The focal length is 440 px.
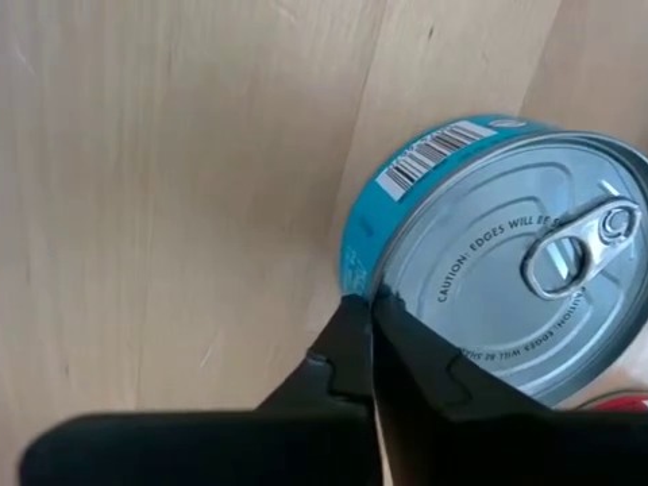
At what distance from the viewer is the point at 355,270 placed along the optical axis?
0.113m

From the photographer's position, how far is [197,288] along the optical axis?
11.8 centimetres

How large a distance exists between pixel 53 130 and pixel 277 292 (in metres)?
0.067

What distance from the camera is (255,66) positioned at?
0.321 feet

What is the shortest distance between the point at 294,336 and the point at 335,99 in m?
0.069

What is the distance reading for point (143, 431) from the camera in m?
0.035

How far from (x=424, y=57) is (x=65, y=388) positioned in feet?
0.431

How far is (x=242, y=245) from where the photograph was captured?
11.5 cm

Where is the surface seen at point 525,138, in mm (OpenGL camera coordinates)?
(45, 23, -97)

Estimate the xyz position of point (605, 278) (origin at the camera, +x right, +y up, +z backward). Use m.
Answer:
(0.076, -0.010, -0.117)

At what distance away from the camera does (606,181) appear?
105mm

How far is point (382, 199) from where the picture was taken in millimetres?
107

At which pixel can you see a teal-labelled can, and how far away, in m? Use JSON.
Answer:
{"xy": [517, 257], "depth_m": 0.108}

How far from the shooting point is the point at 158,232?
0.360ft

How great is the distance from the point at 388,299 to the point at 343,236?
0.078 feet

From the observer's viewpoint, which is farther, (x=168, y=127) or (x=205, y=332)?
(x=205, y=332)

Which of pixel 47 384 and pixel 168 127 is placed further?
pixel 47 384
